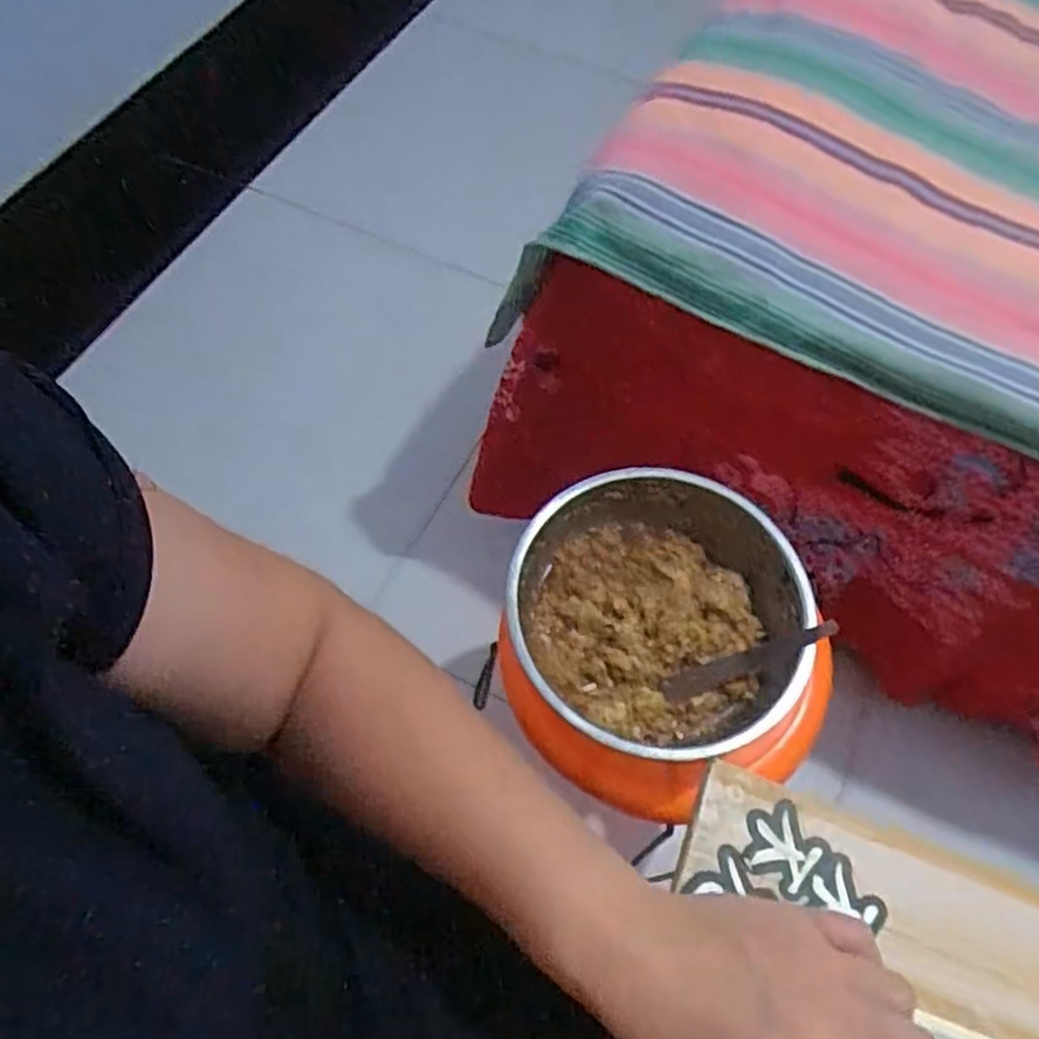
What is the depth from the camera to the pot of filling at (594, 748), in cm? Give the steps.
Edge pixels: (663, 468), (663, 824)
Real size across the line of sight ~ 28.1 cm
Size in the image = 824 - 468 = 356 px
Focal length ~ 780 px
Distance = focal length * real size / size in the image = 780 * 28.1 / 356 = 61.6 cm
